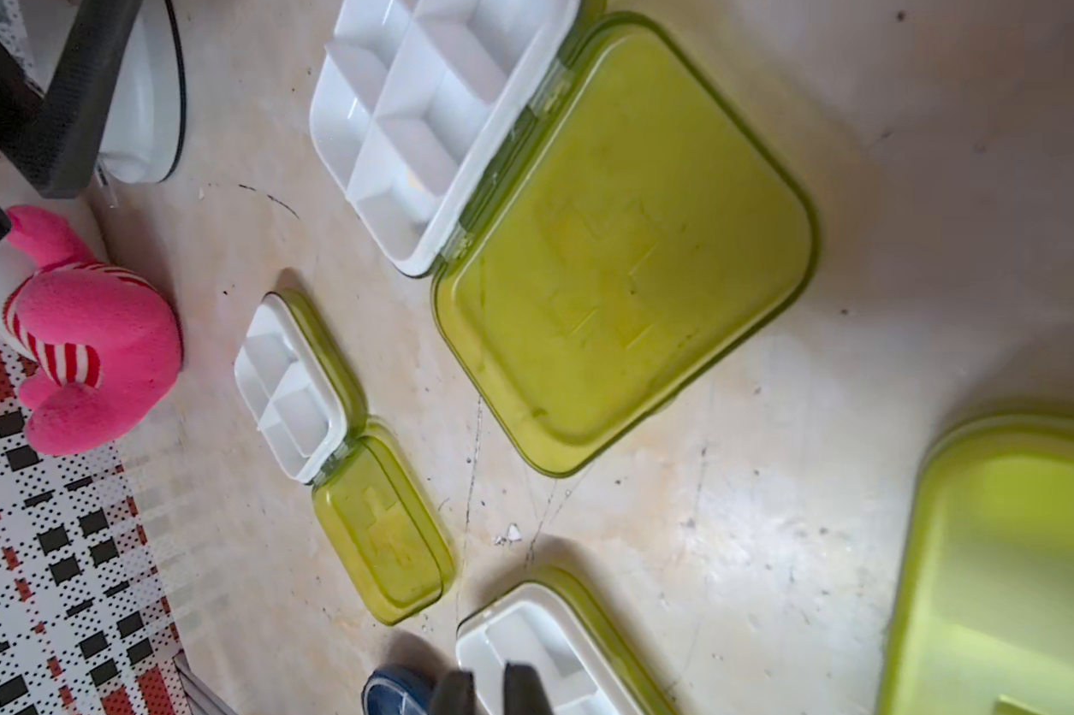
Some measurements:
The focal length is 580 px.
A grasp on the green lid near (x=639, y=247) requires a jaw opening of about 98 millimetres.
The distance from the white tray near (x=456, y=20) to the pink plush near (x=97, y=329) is 268 millimetres.
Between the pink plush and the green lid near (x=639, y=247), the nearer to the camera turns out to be the green lid.
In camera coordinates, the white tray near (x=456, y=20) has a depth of 139 millimetres.
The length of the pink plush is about 117 millimetres.
